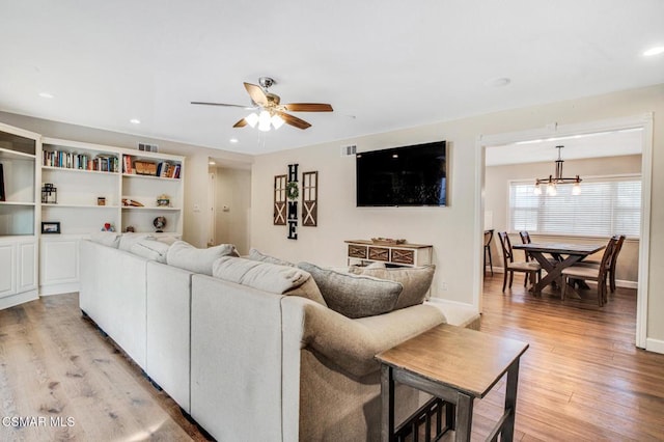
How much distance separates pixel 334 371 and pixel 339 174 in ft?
15.0

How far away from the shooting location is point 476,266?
4195 millimetres

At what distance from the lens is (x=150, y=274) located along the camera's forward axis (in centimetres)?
223

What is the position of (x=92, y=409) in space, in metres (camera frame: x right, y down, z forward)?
(-1.44, 1.13, 2.01)

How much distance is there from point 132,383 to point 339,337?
73.6 inches

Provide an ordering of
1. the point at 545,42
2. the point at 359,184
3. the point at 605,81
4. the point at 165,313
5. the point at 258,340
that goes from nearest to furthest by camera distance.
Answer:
the point at 258,340
the point at 165,313
the point at 545,42
the point at 605,81
the point at 359,184

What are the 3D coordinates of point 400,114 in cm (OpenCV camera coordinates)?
(89, -137, 429)

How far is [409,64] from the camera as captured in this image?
2861 millimetres

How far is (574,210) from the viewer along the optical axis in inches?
267

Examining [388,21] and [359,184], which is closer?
[388,21]

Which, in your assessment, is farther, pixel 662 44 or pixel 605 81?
pixel 605 81

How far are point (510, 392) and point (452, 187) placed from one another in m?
3.21

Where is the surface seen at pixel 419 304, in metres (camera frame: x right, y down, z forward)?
(0.51, 0.49, 1.95)

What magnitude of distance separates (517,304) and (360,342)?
4.23m

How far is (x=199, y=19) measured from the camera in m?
2.23

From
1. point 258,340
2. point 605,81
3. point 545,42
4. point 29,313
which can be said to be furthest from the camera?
point 29,313

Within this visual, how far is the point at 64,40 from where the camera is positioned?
2.55m

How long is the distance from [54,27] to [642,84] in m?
4.98

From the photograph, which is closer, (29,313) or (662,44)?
(662,44)

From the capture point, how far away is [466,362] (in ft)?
4.17

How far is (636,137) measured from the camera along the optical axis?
16.4 ft

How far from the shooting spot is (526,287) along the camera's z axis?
5.83 m

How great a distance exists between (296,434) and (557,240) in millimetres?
7490
